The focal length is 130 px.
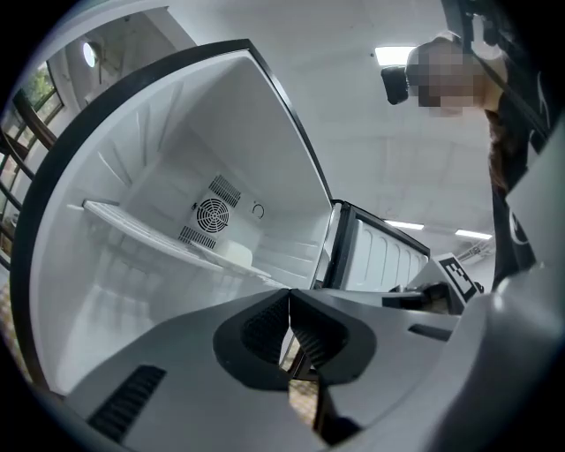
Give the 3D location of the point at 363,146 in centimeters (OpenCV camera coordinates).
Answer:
(157.8, -158.3, 218.5)

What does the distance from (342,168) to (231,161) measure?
3178 millimetres

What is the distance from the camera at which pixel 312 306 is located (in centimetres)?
7.8

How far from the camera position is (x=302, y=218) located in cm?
37.5

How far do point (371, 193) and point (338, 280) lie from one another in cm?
371.2

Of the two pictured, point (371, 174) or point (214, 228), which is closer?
point (214, 228)

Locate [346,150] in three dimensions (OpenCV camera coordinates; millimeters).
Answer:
(1311, -1574, 2420)

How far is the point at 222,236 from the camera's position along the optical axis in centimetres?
31.7

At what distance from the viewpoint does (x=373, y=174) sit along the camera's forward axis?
8.569ft

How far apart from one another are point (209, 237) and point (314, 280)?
26.4 centimetres

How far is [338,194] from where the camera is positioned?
11.762 feet

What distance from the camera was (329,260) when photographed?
0.291m

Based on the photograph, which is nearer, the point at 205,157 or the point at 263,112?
the point at 263,112

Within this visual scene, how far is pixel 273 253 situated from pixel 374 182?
3460mm

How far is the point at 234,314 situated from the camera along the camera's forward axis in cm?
6.6

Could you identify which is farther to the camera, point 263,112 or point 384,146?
point 384,146

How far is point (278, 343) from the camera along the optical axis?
3.46 inches
